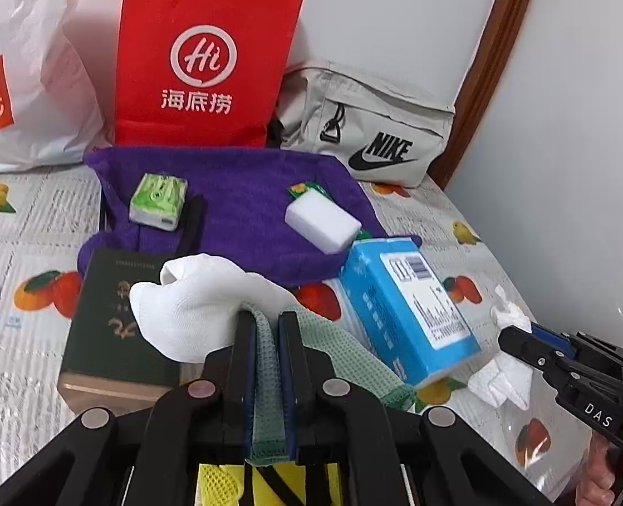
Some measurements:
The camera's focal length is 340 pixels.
Tell me the distance from the viewpoint to the tissue pack at <158, 205>. (in meters) -> Its depth is about 0.327 m.
Distance of the towel at <249, 205> relative to the tissue brick at <407, 310> (meters)? -> It comes to 0.234 m.
Which sits in front relative to the camera, the towel at <249, 205> or the box at <115, 327>? -> The box is nearer the lens.
Distance of the spot at <520, 78> from camera < 1.4 m? -> Yep.
